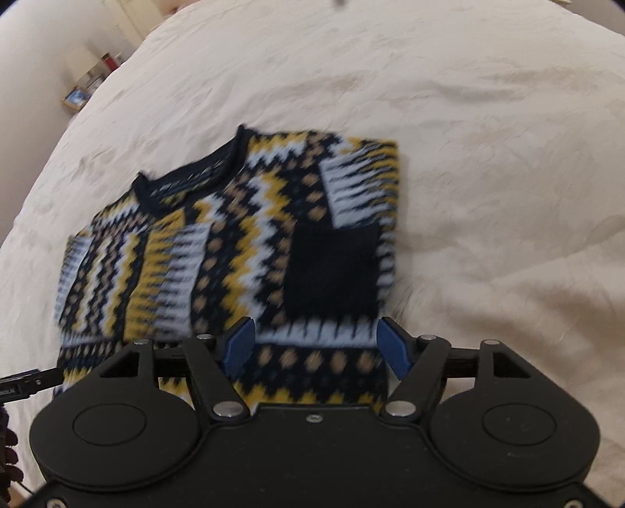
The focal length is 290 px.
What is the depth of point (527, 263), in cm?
15.4
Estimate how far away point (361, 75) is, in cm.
30.1
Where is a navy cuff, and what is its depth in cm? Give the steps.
Pixel: (332, 270)
Edge pixels: (286, 270), (379, 271)
Size in pixels = √((379 − 286)² + (271 − 270)²) = 93 px
True size ≈ 6.4 cm
Distance = focal length × true size / size in pixels = 290 × 6.4 / 93 = 20.0 cm
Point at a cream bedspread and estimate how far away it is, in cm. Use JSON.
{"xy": [469, 156], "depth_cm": 20.4}
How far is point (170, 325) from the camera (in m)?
0.216
